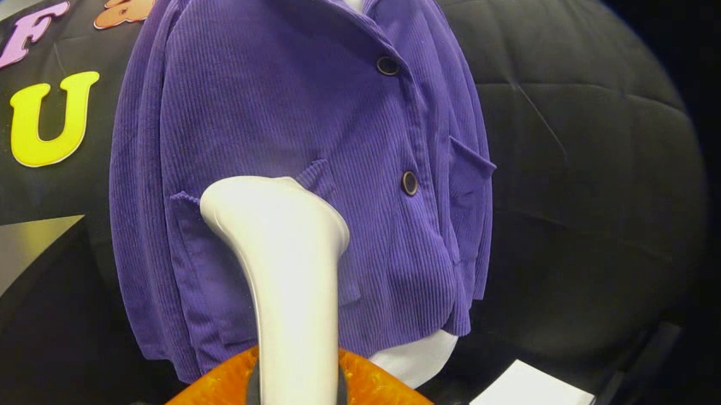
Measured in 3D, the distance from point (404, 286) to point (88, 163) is 809 mm.
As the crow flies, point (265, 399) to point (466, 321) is 229 mm.
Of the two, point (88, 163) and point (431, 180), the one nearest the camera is point (431, 180).
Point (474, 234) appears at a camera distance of 313 mm.
